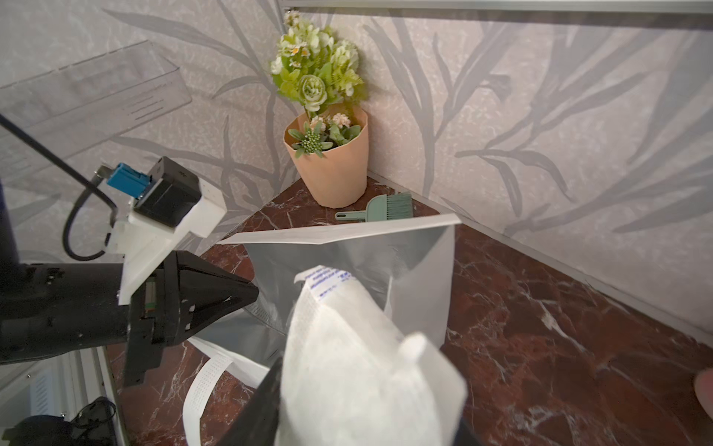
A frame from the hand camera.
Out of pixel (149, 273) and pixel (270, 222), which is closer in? pixel (149, 273)
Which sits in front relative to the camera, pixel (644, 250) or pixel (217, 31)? pixel (644, 250)
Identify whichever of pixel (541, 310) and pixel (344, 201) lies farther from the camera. pixel (344, 201)
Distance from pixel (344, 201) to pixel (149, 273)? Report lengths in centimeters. 49.6
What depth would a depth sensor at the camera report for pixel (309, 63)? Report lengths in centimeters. 49.0
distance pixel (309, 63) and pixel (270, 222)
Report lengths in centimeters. 37.0
